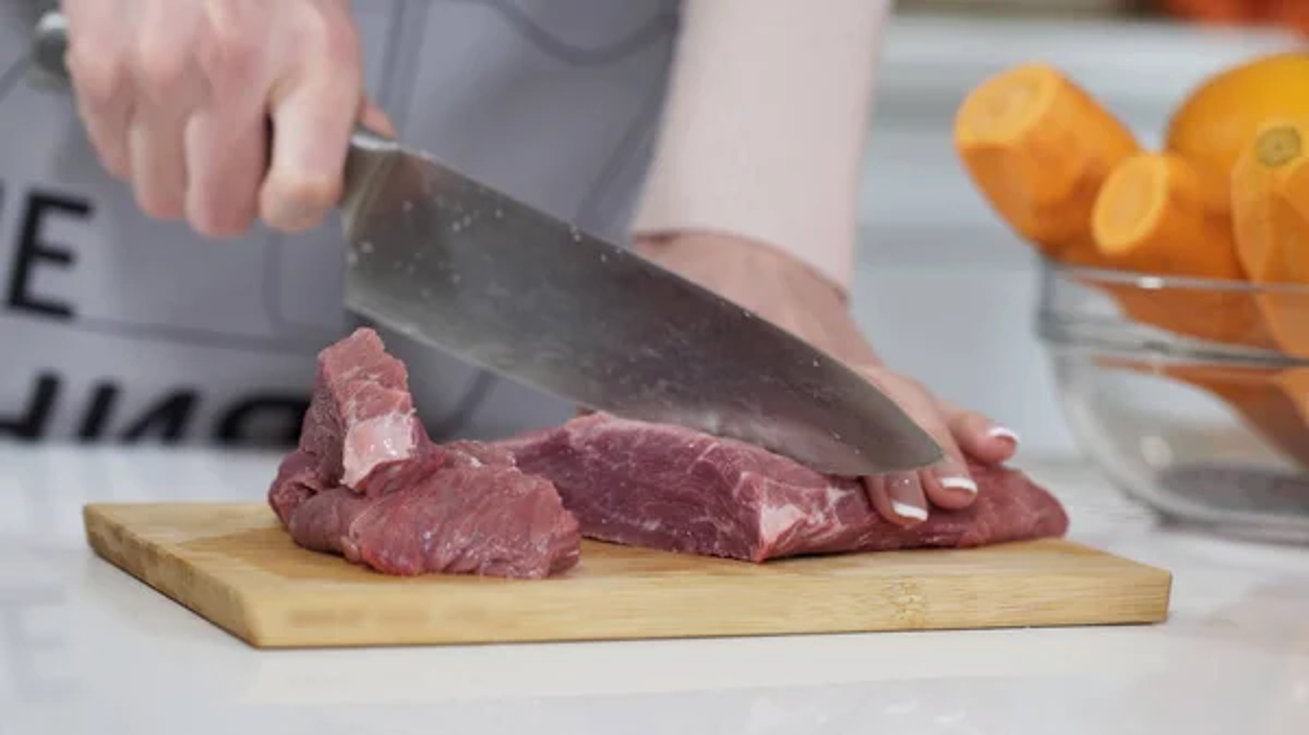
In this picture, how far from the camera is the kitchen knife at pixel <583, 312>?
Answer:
0.976 m
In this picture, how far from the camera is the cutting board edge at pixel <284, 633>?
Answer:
0.810 m
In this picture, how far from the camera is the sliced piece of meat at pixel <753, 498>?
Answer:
0.891 m
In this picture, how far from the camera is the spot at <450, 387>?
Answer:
1.250 m
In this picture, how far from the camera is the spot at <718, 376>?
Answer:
0.950 m
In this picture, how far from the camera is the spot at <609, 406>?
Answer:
0.977 m
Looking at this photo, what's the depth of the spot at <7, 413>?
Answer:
1.202 m
